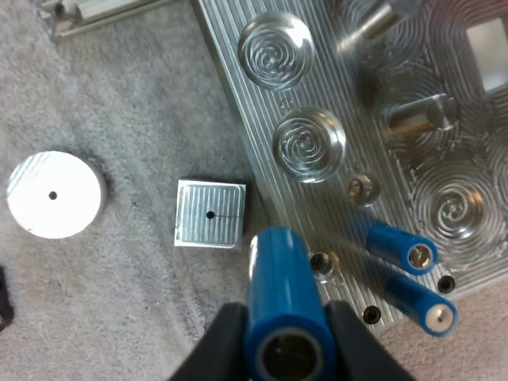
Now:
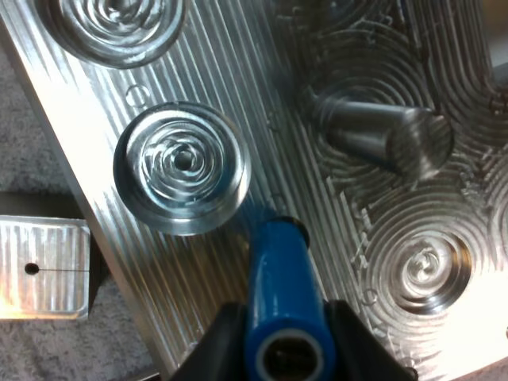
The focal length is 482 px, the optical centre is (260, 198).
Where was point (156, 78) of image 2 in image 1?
[296, 95]
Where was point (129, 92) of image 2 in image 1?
[282, 102]
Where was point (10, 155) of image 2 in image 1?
[190, 154]
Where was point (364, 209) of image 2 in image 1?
[412, 169]
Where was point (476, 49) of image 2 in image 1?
[472, 76]
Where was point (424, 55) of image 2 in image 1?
[442, 80]
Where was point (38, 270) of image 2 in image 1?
[213, 216]
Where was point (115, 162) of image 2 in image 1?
[272, 140]
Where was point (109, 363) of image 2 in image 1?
[240, 297]
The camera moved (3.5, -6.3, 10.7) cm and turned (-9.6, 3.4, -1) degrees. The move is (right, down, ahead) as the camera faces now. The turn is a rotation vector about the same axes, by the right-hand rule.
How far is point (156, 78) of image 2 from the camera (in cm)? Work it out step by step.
In image 1: (296, 95)
Lens distortion: small
Without the rotation = (296, 95) rotated by (9.6, -3.4, 1) degrees = (271, 7)
Parallax in x = 271 − 156 = 115 px
Pixels from centre = 271 − 260 = 11 px
Depth = (focal length × move right − pixels from centre × move ahead) ÷ parallax = (482 × 3.5 − 11 × 10.7) ÷ 115 = (1687 − 117.7) ÷ 115 = 1569.3 ÷ 115 = 13.6 cm
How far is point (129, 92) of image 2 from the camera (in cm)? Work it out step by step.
In image 1: (282, 102)
Lens distortion: small
Without the rotation = (282, 102) rotated by (9.6, -3.4, 1) degrees = (256, 15)
Parallax in x = 256 − 129 = 127 px
Pixels from centre = 256 − 260 = -4 px
Depth = (focal length × move right − pixels from centre × move ahead) ÷ parallax = (482 × 3.5 − (-4) × 10.7) ÷ 127 = (1687 − (-42.8)) ÷ 127 = 1729.8 ÷ 127 = 13.6 cm
